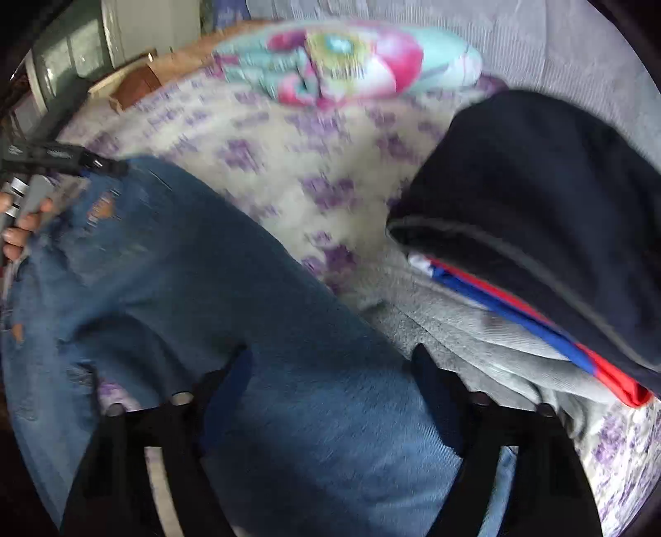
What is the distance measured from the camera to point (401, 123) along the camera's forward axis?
267mm

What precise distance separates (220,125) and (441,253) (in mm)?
304

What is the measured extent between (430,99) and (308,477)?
491 millimetres

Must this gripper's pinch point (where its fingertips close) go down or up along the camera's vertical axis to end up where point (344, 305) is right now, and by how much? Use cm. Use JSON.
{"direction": "up", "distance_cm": 2.3}

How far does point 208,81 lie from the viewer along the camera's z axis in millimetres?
354

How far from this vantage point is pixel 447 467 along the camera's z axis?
102mm

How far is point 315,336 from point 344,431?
0.165ft

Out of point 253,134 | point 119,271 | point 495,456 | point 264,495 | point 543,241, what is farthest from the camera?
point 253,134

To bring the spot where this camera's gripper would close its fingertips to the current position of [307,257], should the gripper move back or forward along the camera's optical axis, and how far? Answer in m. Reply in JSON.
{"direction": "forward", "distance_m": 0.045}

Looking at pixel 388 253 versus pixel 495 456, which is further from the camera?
pixel 388 253

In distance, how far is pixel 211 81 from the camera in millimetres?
350

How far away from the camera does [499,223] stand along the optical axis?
7.5cm

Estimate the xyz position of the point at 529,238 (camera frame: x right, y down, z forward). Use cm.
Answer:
(6.7, -1.5, 6.7)

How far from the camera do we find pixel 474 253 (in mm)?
84

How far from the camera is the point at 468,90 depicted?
0.352 meters

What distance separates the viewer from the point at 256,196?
19.7 centimetres

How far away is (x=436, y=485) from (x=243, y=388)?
117 millimetres

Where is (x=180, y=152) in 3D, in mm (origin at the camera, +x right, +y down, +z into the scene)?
(-178, -151, 231)

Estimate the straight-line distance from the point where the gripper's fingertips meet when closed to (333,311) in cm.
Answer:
2.1

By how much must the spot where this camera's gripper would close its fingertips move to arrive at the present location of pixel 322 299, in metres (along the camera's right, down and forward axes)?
(-0.006, -0.027, 0.007)

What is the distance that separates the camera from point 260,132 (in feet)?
0.761

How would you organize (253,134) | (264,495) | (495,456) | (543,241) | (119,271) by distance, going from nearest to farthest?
(495,456)
(543,241)
(264,495)
(119,271)
(253,134)

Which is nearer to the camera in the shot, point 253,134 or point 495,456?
point 495,456

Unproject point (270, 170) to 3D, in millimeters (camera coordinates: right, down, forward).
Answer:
(-55, -99, 208)

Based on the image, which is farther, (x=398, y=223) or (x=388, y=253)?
(x=388, y=253)

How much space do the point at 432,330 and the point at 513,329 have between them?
45mm

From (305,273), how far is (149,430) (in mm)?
112
